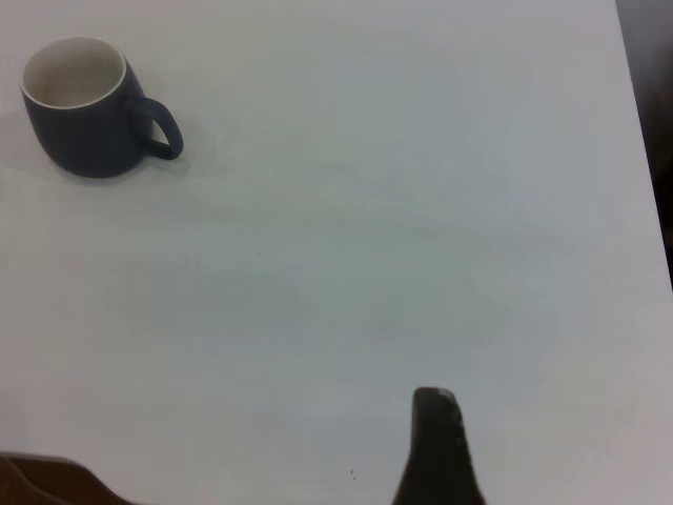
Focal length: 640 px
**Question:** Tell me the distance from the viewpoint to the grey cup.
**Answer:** 48.1 centimeters

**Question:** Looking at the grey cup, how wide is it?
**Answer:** 9.0 centimeters

